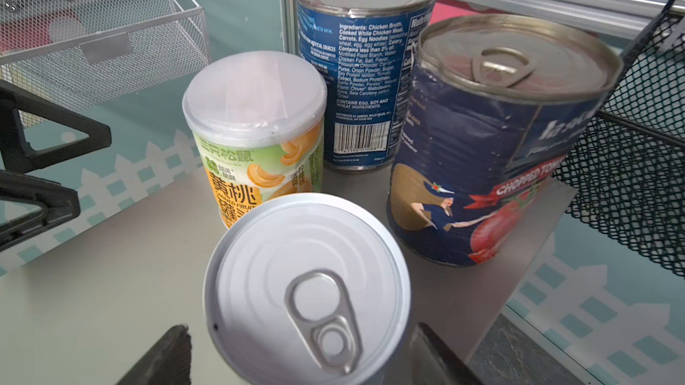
gripper line-up move for the white-lidded can at (305, 289) = right: 0.003 m and up: 0.016 m
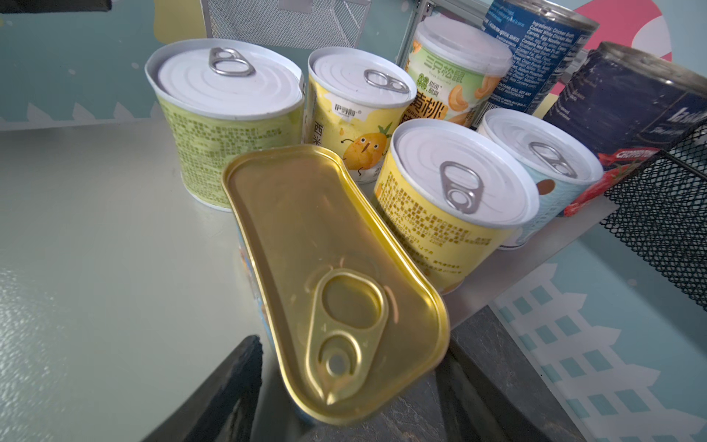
gripper line-up move for the flat gold tin at (321, 260) = left: 0.008 m and up: 0.034 m
